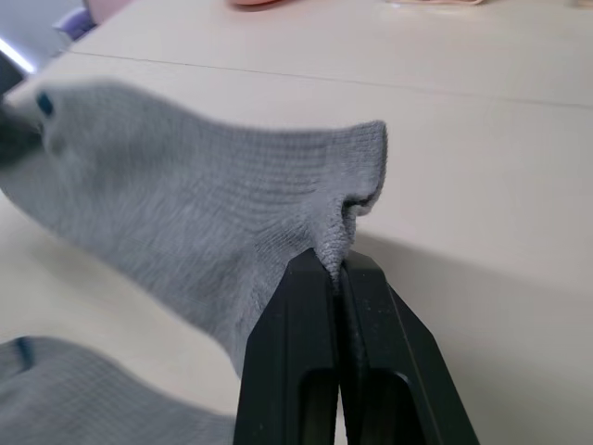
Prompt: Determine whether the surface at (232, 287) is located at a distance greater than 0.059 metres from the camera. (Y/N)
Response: Y

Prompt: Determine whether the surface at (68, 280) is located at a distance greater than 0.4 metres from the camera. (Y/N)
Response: N

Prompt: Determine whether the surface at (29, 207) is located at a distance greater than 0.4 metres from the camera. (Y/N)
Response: N

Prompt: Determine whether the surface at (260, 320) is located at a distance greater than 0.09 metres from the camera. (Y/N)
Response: N

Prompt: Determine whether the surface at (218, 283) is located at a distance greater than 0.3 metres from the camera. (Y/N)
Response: N

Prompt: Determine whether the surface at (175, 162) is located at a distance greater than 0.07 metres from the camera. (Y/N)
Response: Y

